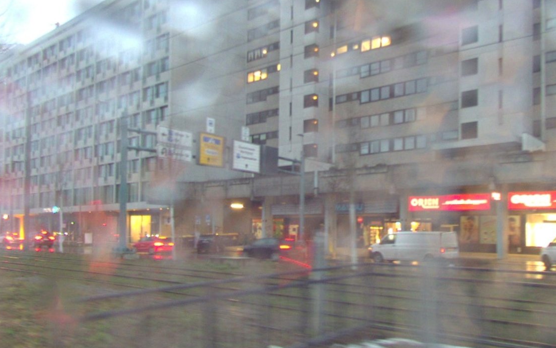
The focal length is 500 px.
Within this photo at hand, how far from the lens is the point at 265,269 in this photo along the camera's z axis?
19.0 m

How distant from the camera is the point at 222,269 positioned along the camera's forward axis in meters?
18.5

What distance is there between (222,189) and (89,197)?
28.9 meters

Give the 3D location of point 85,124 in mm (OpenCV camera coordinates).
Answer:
(-27257, -6677, 71540)

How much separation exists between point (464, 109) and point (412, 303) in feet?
124

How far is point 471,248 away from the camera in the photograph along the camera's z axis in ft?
129

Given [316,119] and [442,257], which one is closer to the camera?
[442,257]

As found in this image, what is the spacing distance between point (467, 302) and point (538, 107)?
38591mm

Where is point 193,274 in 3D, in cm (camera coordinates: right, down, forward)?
(-290, 338, 1693)

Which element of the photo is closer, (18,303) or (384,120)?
(18,303)

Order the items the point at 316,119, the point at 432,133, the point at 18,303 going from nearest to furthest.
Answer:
1. the point at 18,303
2. the point at 432,133
3. the point at 316,119

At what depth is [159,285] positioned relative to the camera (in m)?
13.4

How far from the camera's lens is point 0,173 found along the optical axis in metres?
37.0

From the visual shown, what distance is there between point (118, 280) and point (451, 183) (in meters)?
25.6

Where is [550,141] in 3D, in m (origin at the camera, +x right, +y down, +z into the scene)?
(22.89, -2.66, 41.94)

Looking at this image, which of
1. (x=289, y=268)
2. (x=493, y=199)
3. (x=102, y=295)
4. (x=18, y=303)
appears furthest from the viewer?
(x=493, y=199)

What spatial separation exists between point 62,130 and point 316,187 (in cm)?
5026

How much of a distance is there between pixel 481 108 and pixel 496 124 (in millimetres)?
1910

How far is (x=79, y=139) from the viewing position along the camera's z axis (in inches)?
2882

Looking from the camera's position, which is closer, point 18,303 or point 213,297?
point 18,303

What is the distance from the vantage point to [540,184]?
34.9 m

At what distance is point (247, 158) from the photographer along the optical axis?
3237cm

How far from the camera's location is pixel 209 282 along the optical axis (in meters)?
14.5
